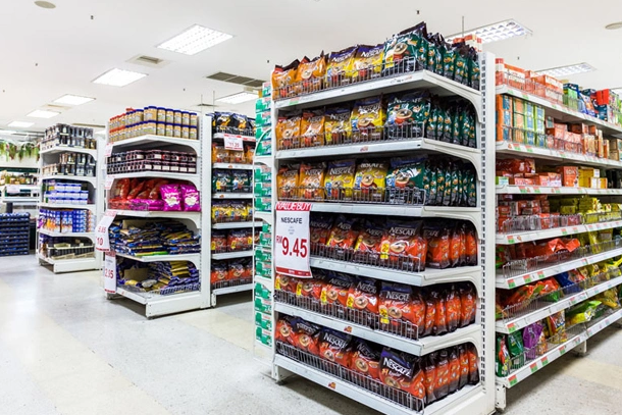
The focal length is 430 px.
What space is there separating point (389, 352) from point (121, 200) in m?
3.81

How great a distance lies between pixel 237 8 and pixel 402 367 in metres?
5.09

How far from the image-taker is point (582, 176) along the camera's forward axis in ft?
11.8

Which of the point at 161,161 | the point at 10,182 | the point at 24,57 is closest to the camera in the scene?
the point at 161,161

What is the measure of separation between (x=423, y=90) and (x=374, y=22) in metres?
4.26

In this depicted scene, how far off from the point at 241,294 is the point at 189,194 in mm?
1715

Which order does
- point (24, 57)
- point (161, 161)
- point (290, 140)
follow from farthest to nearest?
point (24, 57), point (161, 161), point (290, 140)

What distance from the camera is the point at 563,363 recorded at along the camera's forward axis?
3369 millimetres

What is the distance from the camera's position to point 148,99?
1135 cm

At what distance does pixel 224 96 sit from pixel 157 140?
22.8 feet

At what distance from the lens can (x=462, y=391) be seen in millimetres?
2375

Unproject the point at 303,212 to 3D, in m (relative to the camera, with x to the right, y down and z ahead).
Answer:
(-0.05, 0.03, 2.66)

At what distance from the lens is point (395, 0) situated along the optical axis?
5367 mm

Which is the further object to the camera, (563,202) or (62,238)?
(62,238)

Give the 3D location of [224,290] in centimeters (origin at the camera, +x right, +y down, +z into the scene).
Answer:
(-103, 99, 511)

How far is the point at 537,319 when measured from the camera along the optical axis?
2.73 m

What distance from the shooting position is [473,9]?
5586 millimetres

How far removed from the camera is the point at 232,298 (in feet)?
18.2

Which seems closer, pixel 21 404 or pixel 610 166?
pixel 21 404

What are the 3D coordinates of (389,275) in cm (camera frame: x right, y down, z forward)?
(40, 36, 223)

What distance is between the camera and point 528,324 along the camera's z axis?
8.99 feet

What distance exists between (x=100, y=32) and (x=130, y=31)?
45 centimetres

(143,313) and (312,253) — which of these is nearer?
(312,253)
